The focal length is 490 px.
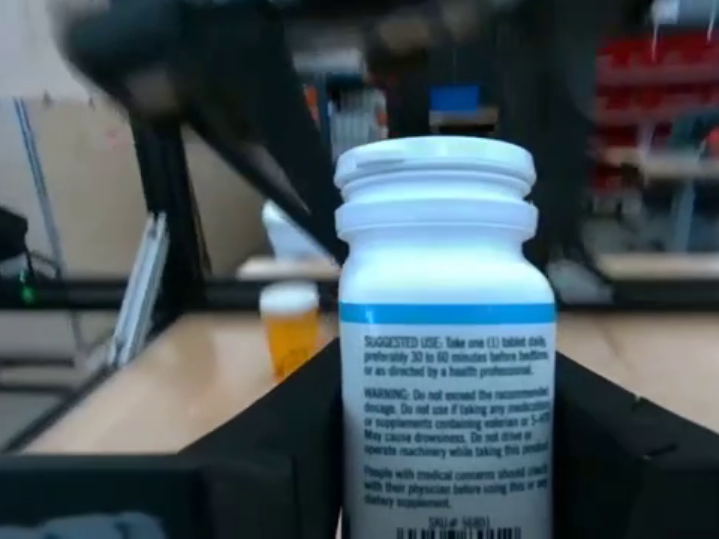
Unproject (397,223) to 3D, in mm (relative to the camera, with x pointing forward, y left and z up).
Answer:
(82, -7, 8)

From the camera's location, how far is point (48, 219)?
1936 millimetres

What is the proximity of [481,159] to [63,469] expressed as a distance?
2.73 inches

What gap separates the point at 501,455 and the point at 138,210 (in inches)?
104.19

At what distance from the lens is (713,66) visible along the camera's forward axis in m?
3.658

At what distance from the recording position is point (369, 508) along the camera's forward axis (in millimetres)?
76

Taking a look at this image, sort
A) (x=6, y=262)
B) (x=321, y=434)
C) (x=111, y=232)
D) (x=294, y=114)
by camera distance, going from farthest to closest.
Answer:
(x=111, y=232) → (x=6, y=262) → (x=294, y=114) → (x=321, y=434)

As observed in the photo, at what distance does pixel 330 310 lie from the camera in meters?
0.503

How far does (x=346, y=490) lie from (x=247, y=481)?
0.040m

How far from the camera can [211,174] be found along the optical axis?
3206 mm

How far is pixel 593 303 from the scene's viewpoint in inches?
18.19

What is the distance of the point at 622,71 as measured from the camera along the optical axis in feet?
12.499

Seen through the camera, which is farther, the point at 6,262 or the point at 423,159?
the point at 6,262

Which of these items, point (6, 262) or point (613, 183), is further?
point (613, 183)

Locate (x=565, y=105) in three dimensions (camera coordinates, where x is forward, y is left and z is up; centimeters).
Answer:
(13.7, -6.0, 4.7)

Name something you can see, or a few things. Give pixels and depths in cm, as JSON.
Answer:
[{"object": "white-capped bottle", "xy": [447, 321], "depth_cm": 7.5}]

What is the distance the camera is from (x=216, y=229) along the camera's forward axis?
10.756 feet

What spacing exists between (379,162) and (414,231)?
0.044 ft
